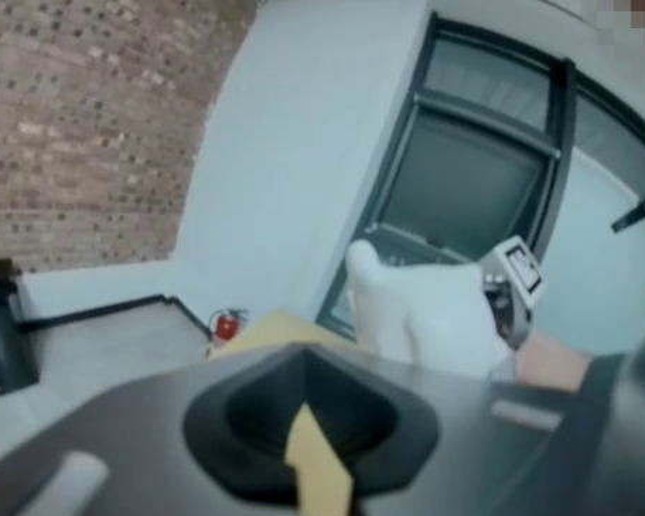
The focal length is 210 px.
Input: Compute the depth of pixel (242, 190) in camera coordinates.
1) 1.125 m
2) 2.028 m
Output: 1) 1.125 m
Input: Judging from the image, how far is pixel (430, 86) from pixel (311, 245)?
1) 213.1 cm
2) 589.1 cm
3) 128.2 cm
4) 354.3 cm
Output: 3) 128.2 cm
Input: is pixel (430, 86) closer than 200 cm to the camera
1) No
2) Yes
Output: 2) Yes
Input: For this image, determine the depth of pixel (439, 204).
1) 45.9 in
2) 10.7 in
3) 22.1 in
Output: 1) 45.9 in
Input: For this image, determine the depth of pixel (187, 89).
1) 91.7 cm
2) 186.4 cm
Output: 1) 91.7 cm
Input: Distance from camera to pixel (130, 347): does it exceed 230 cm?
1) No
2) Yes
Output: 1) No
